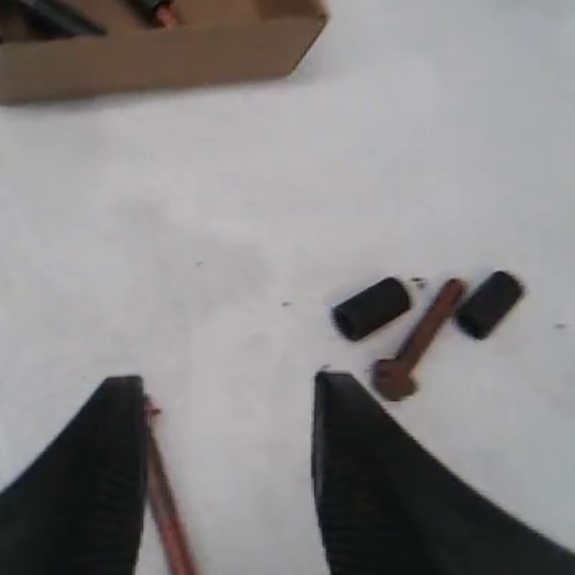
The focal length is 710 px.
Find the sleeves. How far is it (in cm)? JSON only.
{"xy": [370, 309], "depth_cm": 31.8}
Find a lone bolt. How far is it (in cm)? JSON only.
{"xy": [169, 516], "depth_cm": 27.0}
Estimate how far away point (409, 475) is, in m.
0.083
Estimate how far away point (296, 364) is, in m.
0.312
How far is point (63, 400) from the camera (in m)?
0.279
